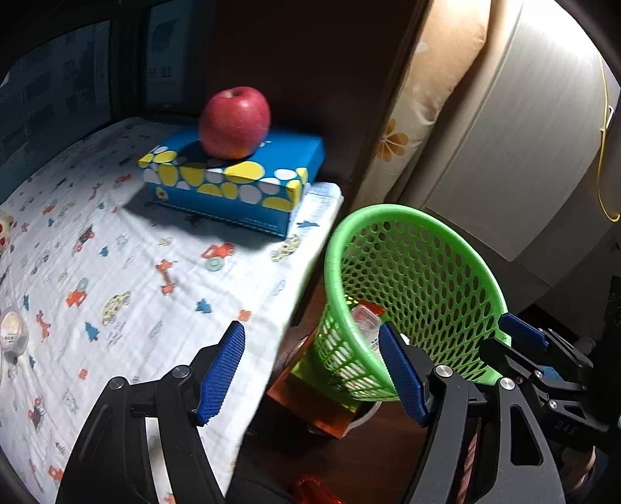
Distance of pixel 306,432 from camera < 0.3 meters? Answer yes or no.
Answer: No
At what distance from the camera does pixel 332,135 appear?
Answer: 32.0 centimeters
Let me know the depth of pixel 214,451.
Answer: 14.3 centimeters
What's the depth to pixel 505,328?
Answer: 16.2 centimeters
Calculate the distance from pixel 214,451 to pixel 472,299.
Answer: 38.3 centimeters
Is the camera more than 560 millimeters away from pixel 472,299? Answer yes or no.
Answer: No
